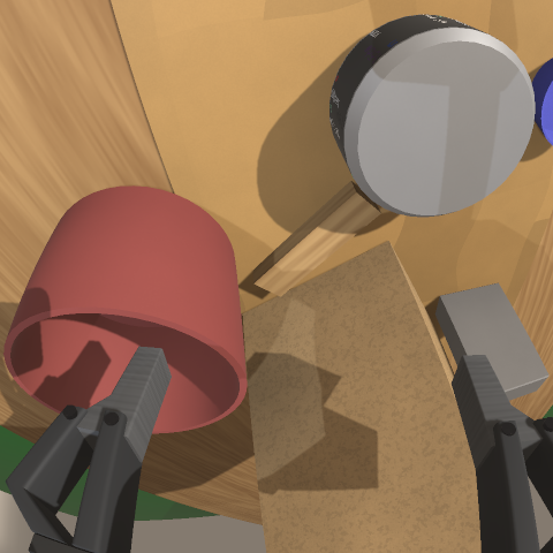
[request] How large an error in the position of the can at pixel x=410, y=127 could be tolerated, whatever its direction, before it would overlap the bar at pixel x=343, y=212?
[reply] 8 millimetres.
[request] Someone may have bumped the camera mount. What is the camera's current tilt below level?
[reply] 44°.
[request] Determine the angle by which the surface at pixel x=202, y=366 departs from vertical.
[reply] 1°.
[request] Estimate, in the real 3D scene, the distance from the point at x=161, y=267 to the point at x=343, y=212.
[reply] 91 millimetres.
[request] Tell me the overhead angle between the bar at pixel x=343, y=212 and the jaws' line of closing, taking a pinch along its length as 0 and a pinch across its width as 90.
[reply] 46°.
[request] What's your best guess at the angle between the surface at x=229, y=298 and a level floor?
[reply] 88°.
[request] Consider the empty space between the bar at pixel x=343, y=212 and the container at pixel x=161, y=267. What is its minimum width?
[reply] 9 millimetres.
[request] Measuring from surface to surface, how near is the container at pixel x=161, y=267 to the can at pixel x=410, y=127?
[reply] 69 millimetres.
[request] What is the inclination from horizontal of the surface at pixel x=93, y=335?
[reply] 88°.
